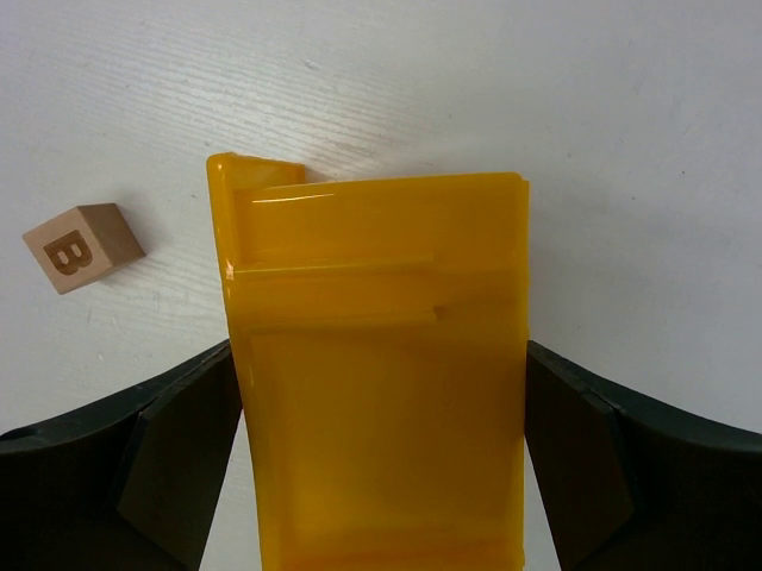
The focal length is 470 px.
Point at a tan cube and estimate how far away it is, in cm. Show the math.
Pixel: (88, 240)
Edge pixels: (66, 212), (100, 278)
Apparent size = √((100 - 66)² + (278 - 212)²) = 74 px
Physical size ≈ 3.1 cm
Distance = focal length · physical size / apparent size = 470 · 3.1 / 74 = 19.7 cm
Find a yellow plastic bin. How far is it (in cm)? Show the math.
Pixel: (376, 292)
Edge pixels: (236, 362), (524, 362)
Apparent size = 524 - 236 = 288 px
Physical size ≈ 7.5 cm
Distance = focal length · physical size / apparent size = 470 · 7.5 / 288 = 12.2 cm
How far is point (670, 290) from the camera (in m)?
0.23
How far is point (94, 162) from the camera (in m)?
0.22
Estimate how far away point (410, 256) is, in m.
0.12
